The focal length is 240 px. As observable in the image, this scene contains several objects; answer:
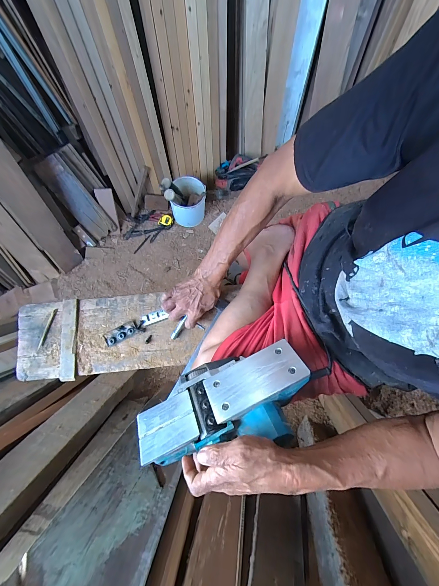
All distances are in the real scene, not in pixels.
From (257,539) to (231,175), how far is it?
1.354 meters

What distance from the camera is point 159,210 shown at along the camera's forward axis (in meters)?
1.323

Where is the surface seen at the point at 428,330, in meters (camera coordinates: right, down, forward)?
(0.219, 0.039, 0.253)

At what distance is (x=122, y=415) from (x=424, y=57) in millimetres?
1105

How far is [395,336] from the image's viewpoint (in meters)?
0.289

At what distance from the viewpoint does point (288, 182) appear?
0.355 metres

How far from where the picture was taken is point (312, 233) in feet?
1.815

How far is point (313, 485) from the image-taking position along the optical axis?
0.961ft

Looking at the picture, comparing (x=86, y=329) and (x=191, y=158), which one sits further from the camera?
(x=191, y=158)

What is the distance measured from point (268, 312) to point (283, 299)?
0.043 metres

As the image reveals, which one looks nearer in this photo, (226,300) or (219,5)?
(226,300)

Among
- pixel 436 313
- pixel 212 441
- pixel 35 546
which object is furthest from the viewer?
pixel 35 546

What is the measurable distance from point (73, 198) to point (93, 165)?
181mm

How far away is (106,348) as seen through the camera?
1.962ft

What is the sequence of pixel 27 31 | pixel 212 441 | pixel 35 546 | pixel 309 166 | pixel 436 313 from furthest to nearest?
pixel 27 31 > pixel 35 546 > pixel 212 441 > pixel 309 166 > pixel 436 313

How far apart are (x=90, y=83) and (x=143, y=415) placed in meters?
1.069

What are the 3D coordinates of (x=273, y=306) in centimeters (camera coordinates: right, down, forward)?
(12.4, 3.0, 55.0)

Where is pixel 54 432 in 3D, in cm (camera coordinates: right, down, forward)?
(-47.8, 40.4, 70.0)

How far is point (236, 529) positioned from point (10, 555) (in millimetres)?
458

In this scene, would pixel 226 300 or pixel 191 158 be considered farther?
pixel 191 158

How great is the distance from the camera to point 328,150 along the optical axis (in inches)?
10.85

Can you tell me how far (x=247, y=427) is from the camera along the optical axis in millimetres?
354

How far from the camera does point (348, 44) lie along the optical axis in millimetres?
1204
